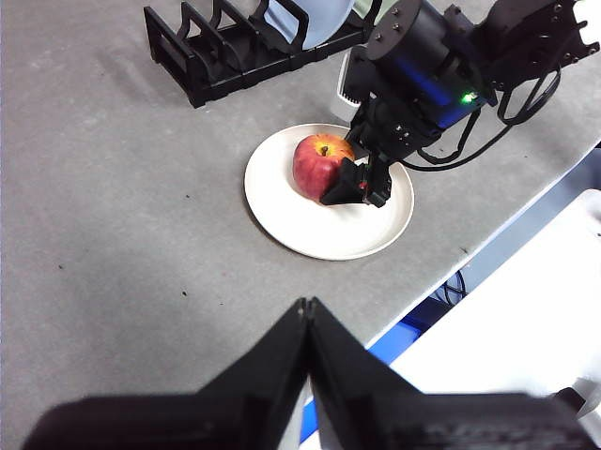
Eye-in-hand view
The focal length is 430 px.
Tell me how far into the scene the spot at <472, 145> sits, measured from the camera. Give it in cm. Around 60.2 centimetres.
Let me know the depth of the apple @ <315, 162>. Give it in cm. The apple @ <315, 162> sits about 46.9 centimetres away.
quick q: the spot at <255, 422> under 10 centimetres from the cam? Yes.
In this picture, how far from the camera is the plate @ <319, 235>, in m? Its depth is about 0.477 metres.
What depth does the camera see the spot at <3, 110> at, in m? It's 0.522 metres away.
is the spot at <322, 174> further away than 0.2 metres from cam Yes.
